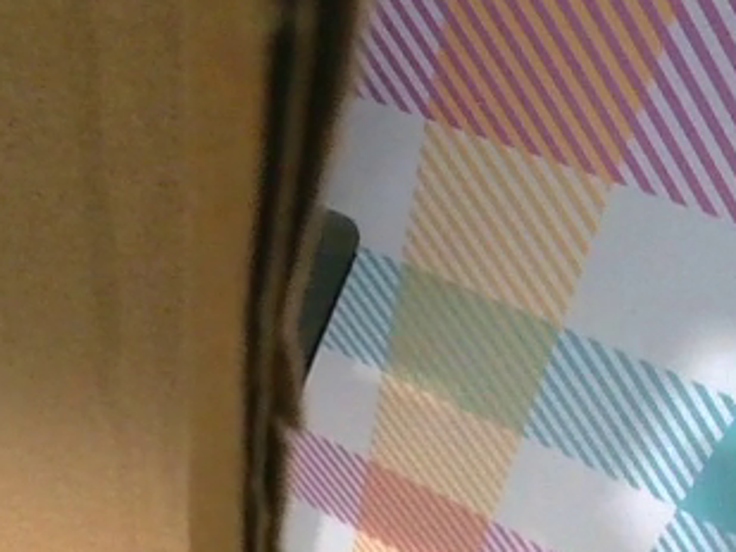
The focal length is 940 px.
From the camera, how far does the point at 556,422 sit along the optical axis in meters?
0.522

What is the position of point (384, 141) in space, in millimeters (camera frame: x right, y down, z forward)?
(6, -64, 468)

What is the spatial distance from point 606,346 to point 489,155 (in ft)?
0.367

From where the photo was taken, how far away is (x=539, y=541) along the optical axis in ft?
1.933

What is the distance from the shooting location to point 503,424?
544mm

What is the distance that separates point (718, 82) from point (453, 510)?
0.329 m

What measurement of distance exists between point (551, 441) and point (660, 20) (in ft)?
0.793

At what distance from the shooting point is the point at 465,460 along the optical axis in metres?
0.577

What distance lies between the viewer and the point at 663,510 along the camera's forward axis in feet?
1.713

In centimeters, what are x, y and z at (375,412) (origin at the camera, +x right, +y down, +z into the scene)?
(0.4, 8.7, 59.2)

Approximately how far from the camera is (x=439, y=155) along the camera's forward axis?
45.8 cm

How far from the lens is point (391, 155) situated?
470mm

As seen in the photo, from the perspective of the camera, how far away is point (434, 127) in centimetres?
45.0

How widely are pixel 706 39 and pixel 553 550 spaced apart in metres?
0.332

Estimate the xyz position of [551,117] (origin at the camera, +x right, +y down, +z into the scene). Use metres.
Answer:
(0.075, -0.065, 0.420)

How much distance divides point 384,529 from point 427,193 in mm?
293

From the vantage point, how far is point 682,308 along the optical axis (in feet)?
1.457
